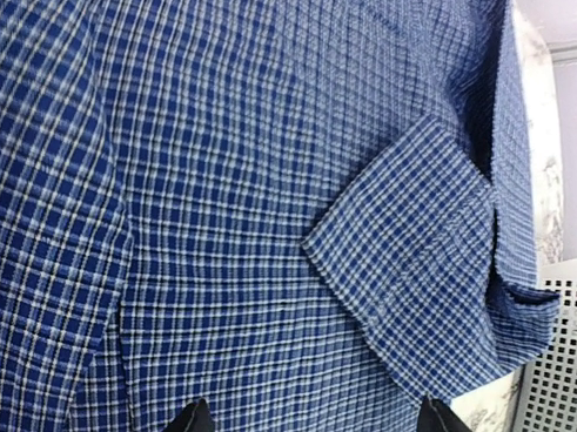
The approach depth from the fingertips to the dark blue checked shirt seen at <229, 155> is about 7.6 cm.
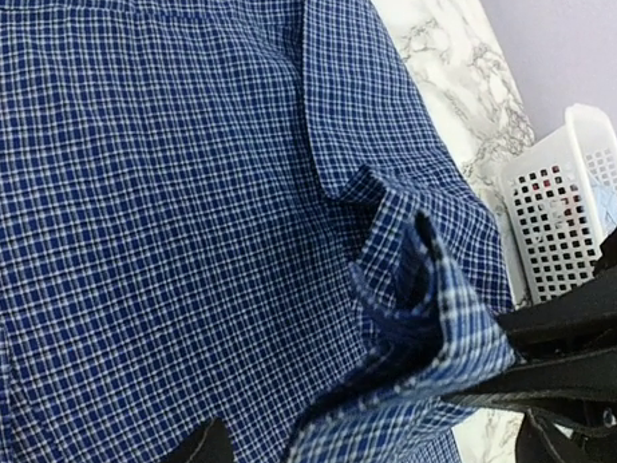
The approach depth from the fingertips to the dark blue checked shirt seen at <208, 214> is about 13.2 cm.
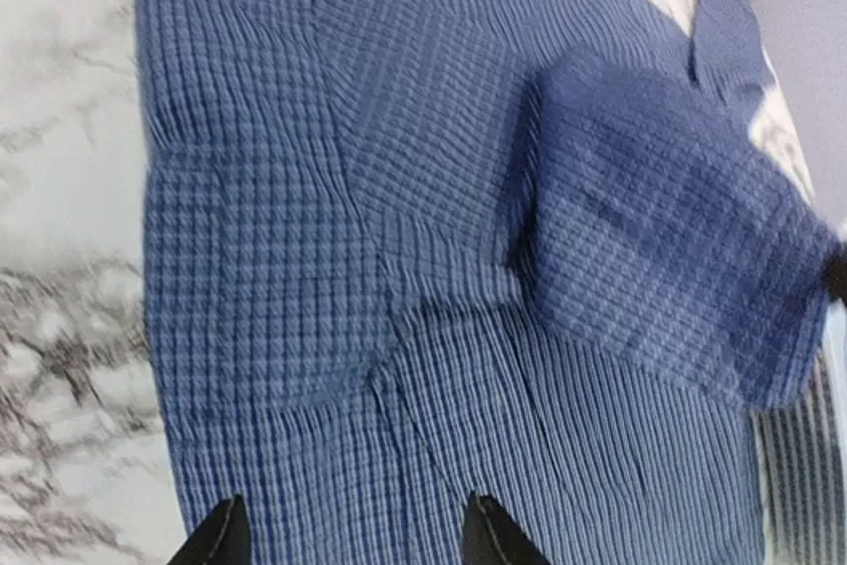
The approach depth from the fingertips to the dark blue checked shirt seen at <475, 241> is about 20.6 cm.
